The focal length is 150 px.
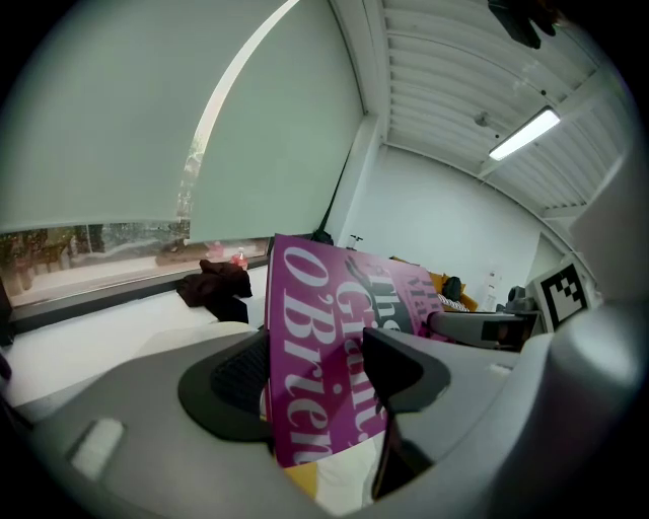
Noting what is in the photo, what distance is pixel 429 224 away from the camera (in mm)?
2479

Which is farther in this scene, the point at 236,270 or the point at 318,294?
the point at 236,270

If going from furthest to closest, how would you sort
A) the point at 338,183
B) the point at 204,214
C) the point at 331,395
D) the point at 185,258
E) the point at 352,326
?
the point at 338,183 > the point at 185,258 > the point at 204,214 > the point at 352,326 > the point at 331,395

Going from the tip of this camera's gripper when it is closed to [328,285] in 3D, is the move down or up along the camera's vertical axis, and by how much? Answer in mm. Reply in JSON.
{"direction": "up", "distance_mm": 32}

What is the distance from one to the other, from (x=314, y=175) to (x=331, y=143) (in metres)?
0.40

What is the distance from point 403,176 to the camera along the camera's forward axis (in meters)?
2.50

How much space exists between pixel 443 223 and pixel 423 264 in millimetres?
873

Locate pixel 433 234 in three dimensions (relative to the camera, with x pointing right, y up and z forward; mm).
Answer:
(2157, 410, 2479)

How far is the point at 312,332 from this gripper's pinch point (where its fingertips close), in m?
0.02

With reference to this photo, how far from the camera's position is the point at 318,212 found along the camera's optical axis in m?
1.77

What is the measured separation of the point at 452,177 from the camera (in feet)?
7.16

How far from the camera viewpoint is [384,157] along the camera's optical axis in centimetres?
254.7

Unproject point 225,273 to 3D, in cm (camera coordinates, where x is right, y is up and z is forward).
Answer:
(-44.5, -8.1, 65.8)

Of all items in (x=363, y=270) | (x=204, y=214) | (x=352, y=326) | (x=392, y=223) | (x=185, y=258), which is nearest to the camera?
(x=352, y=326)

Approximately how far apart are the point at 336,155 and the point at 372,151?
0.99m

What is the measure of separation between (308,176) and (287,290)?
1298 millimetres

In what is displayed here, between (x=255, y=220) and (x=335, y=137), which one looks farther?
(x=335, y=137)

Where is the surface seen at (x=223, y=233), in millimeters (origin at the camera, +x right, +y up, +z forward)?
(-453, 107, 652)

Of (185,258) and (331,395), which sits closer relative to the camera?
(331,395)

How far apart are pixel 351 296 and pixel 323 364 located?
52mm

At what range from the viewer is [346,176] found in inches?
74.37

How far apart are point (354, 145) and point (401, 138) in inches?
54.40

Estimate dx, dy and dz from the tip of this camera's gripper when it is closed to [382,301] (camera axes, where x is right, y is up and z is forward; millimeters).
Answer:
(46, 15, 12)

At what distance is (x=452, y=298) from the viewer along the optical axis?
206.8 centimetres

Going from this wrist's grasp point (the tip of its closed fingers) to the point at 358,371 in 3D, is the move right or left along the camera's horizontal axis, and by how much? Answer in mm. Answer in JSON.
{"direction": "right", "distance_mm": 20}

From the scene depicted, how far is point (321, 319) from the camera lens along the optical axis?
9.9cm

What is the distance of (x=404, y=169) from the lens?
8.124 ft
